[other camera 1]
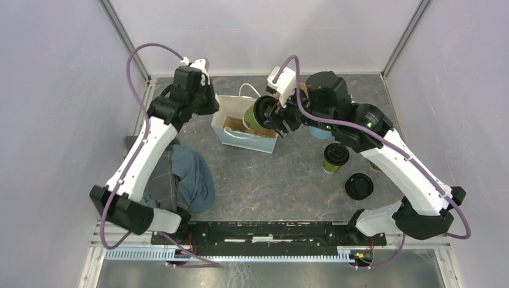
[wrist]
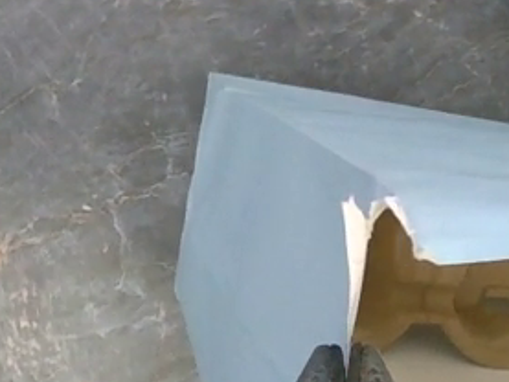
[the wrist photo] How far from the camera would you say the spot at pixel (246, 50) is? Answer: approx. 16.4 in
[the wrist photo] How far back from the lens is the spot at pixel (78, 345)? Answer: approx. 15.8 in
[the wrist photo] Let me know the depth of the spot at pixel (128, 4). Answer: approx. 16.1 in
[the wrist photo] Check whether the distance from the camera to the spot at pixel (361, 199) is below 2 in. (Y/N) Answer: N
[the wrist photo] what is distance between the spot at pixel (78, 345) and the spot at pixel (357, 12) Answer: approx. 8.8 in
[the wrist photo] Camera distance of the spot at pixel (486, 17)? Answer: approx. 17.0 in
